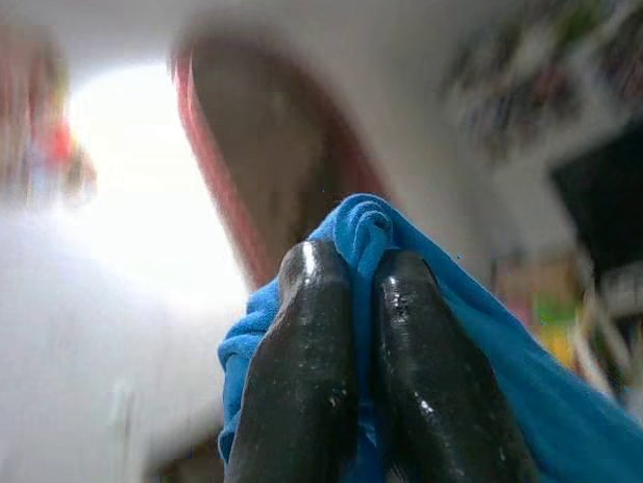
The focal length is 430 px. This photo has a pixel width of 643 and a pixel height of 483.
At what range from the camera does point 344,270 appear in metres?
0.078

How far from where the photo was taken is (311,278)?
0.073 m

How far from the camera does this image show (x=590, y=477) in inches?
3.27

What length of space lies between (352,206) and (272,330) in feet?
0.125

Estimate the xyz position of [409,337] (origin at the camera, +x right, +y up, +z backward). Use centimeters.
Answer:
(1.3, -1.4, -6.3)

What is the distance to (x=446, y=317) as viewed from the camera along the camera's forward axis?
64 mm

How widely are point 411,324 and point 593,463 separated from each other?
0.057 m

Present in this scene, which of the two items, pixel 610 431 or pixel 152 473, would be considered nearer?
pixel 610 431

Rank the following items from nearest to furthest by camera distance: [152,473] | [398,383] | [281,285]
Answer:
[398,383] < [281,285] < [152,473]

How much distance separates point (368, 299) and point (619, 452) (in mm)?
63

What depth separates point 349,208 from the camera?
0.310 ft

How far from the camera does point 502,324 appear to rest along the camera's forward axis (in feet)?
0.329

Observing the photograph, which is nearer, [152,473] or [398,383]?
[398,383]

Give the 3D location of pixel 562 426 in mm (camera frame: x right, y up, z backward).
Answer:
(51, -39, -87)

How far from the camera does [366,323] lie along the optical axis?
77 millimetres

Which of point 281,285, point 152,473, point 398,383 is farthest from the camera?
point 152,473

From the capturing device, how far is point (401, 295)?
0.226 ft

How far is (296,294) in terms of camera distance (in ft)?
0.235

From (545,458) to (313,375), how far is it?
61 mm

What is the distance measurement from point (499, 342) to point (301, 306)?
53mm

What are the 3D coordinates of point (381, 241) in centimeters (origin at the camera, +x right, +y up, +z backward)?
(1.2, 0.0, -8.5)

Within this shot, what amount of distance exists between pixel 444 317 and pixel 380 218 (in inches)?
1.18

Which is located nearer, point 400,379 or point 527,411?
point 400,379
